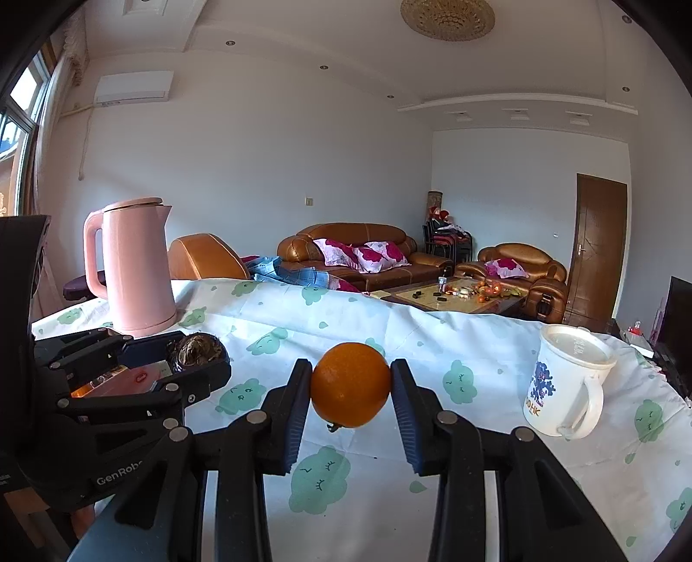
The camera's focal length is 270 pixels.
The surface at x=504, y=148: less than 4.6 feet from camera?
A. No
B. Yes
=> A
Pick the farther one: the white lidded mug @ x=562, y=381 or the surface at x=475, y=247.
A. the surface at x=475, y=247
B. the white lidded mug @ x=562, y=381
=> A
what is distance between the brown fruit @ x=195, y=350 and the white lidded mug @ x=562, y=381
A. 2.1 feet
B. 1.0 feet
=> B
